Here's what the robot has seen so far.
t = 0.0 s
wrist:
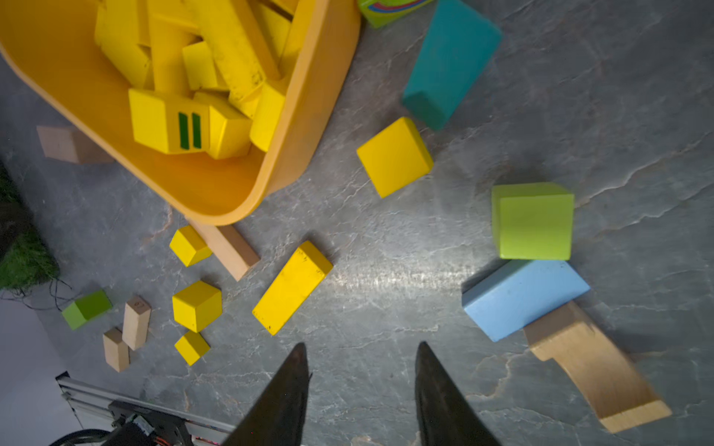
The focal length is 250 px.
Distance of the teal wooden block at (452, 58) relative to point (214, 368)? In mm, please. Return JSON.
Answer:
{"estimate_mm": 378}
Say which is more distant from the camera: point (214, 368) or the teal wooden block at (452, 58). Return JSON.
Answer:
{"estimate": "point (214, 368)"}
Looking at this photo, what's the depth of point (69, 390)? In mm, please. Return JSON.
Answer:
{"estimate_mm": 520}
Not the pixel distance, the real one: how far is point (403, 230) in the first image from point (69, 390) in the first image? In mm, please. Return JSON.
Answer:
{"estimate_mm": 792}
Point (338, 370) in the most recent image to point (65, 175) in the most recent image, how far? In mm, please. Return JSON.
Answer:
{"estimate_mm": 393}
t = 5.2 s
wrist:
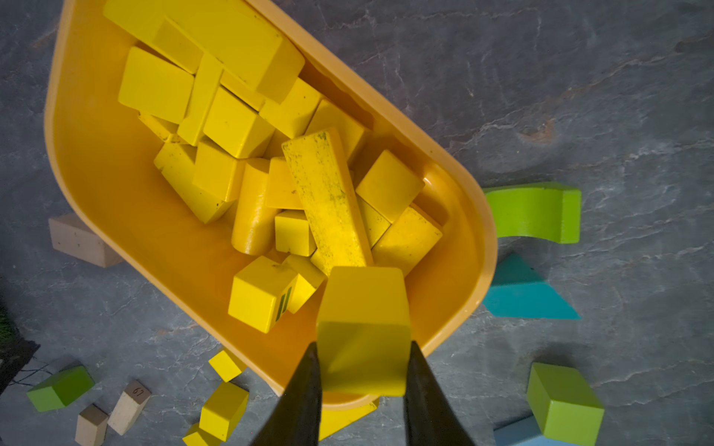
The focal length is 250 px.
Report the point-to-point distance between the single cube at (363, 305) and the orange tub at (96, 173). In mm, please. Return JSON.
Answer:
{"estimate_mm": 195}
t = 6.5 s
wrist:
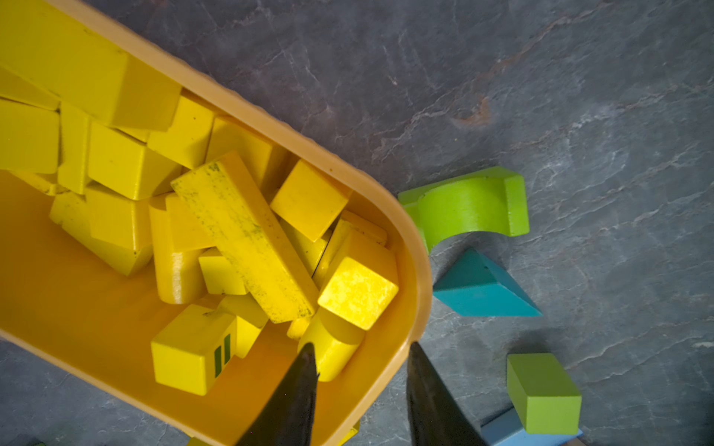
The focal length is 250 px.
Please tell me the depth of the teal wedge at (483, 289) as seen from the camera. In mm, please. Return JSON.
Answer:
{"estimate_mm": 130}
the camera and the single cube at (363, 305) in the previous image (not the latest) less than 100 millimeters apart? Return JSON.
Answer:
{"estimate": true}
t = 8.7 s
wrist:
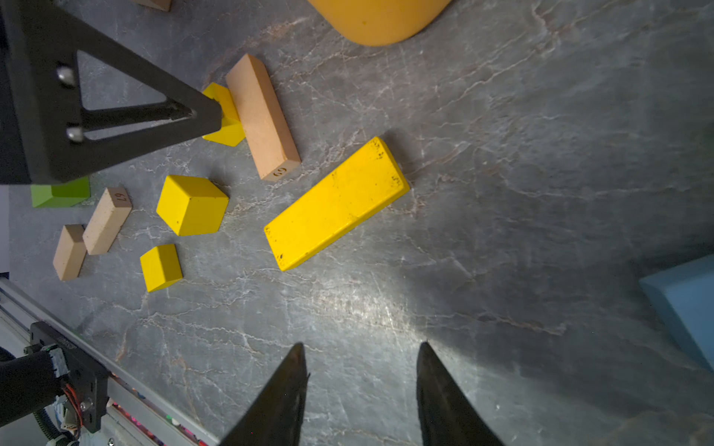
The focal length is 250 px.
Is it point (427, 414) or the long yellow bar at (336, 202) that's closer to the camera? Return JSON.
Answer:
{"estimate": "point (427, 414)"}
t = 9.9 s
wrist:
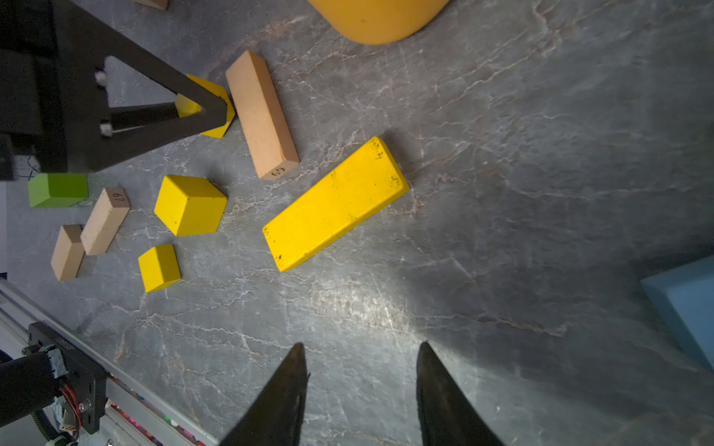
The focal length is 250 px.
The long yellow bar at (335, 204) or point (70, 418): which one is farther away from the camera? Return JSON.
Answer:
{"estimate": "point (70, 418)"}
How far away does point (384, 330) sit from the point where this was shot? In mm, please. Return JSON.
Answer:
{"estimate_mm": 141}
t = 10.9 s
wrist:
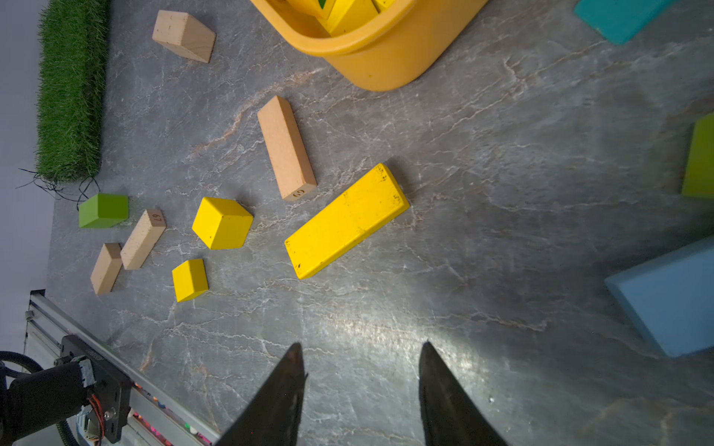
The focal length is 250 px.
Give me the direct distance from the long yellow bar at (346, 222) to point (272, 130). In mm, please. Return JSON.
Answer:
{"estimate_mm": 95}
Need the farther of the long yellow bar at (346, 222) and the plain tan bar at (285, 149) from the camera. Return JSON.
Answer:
{"estimate": "plain tan bar"}
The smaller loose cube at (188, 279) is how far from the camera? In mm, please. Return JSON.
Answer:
{"estimate_mm": 235}
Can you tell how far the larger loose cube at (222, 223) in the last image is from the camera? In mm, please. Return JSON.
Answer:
{"estimate_mm": 197}
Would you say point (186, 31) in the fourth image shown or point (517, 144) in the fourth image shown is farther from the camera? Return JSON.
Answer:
{"estimate": "point (186, 31) in the fourth image shown"}
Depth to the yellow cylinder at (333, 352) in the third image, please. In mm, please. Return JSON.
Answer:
{"estimate_mm": 132}
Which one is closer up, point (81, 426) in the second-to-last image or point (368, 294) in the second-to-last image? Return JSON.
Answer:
{"estimate": "point (368, 294) in the second-to-last image"}
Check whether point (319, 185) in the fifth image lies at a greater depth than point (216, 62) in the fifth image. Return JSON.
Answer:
{"estimate": false}
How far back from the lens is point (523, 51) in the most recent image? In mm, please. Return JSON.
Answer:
{"estimate_mm": 135}
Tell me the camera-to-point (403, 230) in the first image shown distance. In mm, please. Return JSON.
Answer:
{"estimate_mm": 174}
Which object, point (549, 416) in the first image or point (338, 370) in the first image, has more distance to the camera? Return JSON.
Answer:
{"estimate": "point (338, 370) in the first image"}
